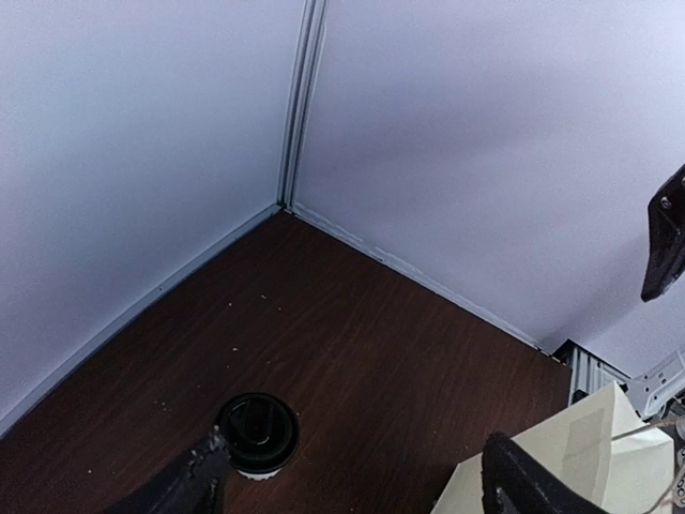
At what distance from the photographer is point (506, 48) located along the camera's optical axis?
1.468ft

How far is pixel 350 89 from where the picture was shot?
0.608 m

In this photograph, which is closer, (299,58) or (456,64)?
(456,64)

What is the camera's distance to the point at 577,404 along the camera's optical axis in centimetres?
26.9

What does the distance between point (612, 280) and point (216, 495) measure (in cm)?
70.4

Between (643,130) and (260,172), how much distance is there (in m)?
0.701

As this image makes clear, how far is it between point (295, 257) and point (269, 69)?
351mm

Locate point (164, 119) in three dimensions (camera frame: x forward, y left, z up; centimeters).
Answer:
(42.2, 25.8, 20.4)

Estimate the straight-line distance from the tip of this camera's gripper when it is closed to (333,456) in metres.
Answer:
0.388

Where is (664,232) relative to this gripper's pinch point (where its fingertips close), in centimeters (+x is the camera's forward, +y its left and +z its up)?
(4.0, -15.5, 7.0)

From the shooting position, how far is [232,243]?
0.668 meters

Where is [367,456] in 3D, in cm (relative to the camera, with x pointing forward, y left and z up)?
(43.7, -2.1, -25.2)

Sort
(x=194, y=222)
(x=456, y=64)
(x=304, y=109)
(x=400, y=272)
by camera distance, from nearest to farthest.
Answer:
(x=456, y=64)
(x=194, y=222)
(x=304, y=109)
(x=400, y=272)

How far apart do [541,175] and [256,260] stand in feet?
1.717

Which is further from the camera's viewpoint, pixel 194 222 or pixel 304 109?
pixel 304 109

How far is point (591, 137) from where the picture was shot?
1.489ft

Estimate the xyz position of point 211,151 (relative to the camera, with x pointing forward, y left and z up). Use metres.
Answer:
(0.540, 0.231, 0.191)

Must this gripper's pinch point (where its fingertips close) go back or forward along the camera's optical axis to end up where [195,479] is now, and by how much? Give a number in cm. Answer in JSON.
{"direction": "back", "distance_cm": 2.2}

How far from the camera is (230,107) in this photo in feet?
1.723

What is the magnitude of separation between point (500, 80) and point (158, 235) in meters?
0.595

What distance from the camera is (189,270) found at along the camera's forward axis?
0.602m

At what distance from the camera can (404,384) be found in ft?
1.738

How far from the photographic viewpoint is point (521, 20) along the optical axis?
0.411 metres

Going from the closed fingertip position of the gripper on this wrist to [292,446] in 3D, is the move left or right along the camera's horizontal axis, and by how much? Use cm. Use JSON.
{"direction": "left", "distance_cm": 6.0}

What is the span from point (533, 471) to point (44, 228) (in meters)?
0.492

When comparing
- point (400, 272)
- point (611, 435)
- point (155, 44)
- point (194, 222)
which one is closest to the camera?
point (611, 435)

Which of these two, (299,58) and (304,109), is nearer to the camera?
(299,58)
